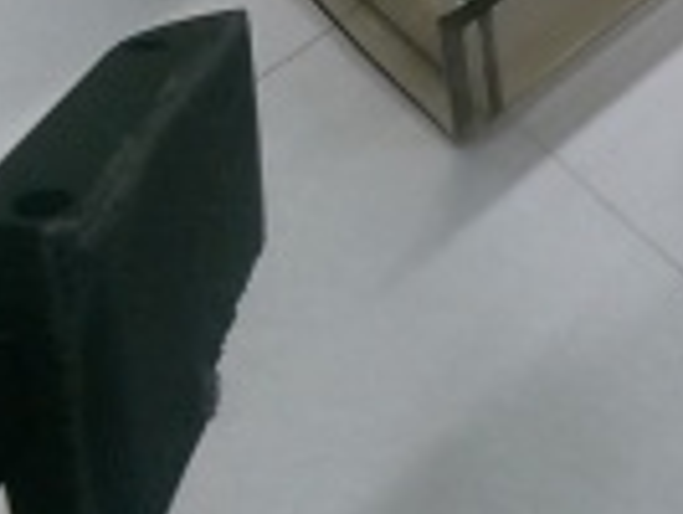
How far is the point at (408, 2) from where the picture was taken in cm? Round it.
15 centimetres
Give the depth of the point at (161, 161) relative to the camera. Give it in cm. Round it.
9 centimetres
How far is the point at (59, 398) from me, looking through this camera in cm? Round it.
8 centimetres
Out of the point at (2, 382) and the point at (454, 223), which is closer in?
the point at (2, 382)
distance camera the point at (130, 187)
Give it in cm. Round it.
8 centimetres
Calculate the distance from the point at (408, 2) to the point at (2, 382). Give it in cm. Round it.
9 centimetres
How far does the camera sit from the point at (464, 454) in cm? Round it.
14 centimetres
